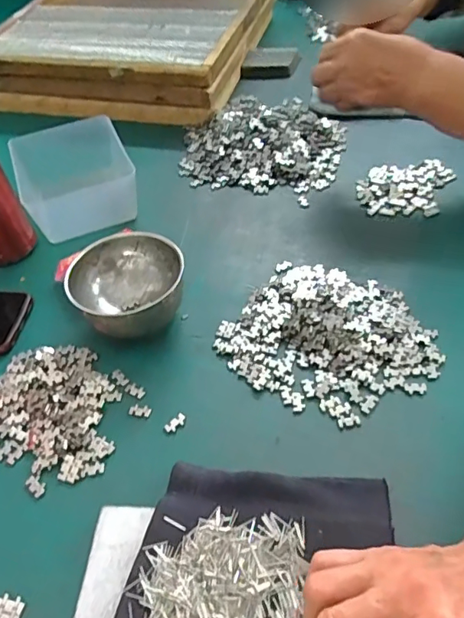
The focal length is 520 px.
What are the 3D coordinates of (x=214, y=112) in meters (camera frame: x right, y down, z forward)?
(-0.024, -0.270, 0.718)

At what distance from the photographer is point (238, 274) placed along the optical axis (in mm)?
542

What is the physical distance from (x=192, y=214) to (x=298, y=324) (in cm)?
20.8

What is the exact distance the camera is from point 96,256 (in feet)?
1.683

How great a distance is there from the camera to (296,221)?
590mm

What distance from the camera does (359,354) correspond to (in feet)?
1.498

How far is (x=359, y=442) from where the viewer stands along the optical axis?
0.407 m

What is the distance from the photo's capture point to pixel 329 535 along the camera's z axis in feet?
1.158

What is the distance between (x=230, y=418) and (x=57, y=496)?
14.8cm

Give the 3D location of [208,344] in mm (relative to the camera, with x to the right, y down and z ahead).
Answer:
(-22, 33, 488)

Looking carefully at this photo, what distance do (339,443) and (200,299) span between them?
198 millimetres

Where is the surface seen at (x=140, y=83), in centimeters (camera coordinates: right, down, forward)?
(-12.7, -31.3, 72.2)

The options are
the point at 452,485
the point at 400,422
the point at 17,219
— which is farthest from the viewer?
the point at 17,219

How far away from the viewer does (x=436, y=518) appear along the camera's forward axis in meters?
0.368

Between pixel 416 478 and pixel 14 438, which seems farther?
pixel 14 438

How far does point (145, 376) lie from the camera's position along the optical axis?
0.466m

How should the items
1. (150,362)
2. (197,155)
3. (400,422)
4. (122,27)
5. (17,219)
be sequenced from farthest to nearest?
1. (122,27)
2. (197,155)
3. (17,219)
4. (150,362)
5. (400,422)

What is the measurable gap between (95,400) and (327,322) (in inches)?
8.65

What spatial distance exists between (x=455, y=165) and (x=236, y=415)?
49.9 centimetres

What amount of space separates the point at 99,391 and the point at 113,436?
1.82 inches

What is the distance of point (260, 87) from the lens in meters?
0.804

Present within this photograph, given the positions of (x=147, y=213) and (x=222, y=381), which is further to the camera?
(x=147, y=213)

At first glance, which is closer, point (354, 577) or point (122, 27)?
point (354, 577)
